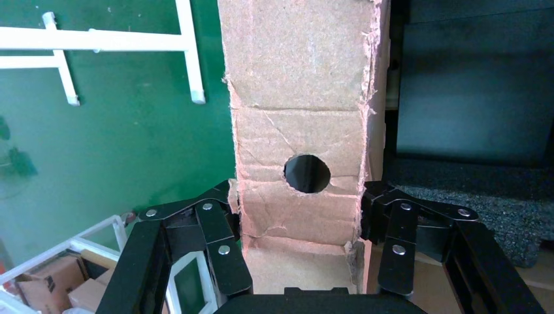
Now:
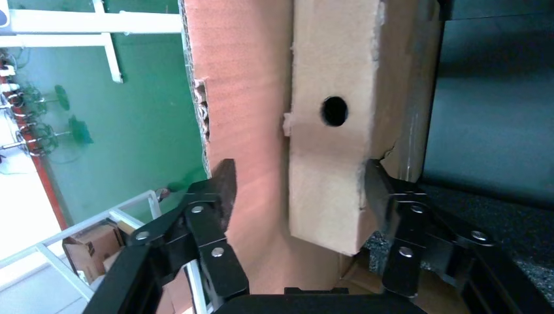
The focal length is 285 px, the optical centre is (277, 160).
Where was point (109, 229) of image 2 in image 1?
[71, 260]
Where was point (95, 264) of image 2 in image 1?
[55, 300]
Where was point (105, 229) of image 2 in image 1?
[66, 260]
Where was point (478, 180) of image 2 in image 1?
[440, 144]
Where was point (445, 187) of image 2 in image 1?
[416, 154]
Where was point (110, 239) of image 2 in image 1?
[72, 271]
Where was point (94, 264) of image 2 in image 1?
[54, 301]
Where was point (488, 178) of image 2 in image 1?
[447, 142]
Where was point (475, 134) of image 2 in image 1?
[435, 109]
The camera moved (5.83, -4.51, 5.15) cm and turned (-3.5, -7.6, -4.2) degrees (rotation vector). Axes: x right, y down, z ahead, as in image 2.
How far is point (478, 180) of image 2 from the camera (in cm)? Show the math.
Same point in image 1: (440, 144)
Lens distortion: small
Corrected for the turn = (440, 144) rotated by (3.5, 7.6, 4.2) degrees = (497, 139)
Disparity in y = 139 - 180 = -41 px
Pixels from centre = 139 - 160 = -21 px
Depth = (focal length * move down - pixels from centre * move ahead) / disparity = (285 * (-4.51) - (-21) * 5.15) / (-41) = (-1285.35 - (-108.15)) / (-41) = -1177.2 / (-41) = 28.7 cm
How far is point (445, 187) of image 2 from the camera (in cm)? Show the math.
Same point in image 1: (416, 154)
Lens distortion: small
Corrected for the turn = (416, 154) rotated by (3.5, 7.6, 4.2) degrees = (467, 148)
Disparity in y = 148 - 187 = -39 px
Pixels from centre = 148 - 160 = -12 px
Depth = (focal length * move down - pixels from centre * move ahead) / disparity = (285 * (-4.51) - (-12) * 5.15) / (-39) = (-1285.35 - (-61.8)) / (-39) = -1223.55 / (-39) = 31.4 cm
